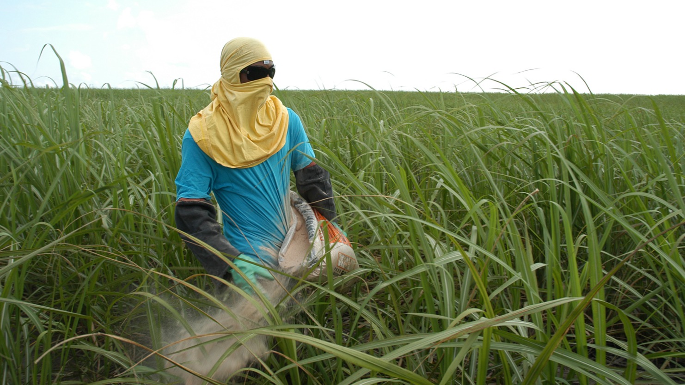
Exceeds 0.3 m in width: the farm worker? Answer: Yes.
Is the yellow head wrap more than 0.5 m in width? Answer: No.
To pick up the green rubber glove located at <248, 273>, how wide is it across? Answer: Roughly 0.12 m.
What does the black arm sleeve located at <204, 232> measure across? Answer: It measures about 0.14 m.
The plastic bag — how wide is it in reality? Answer: I'd say 0.35 m.
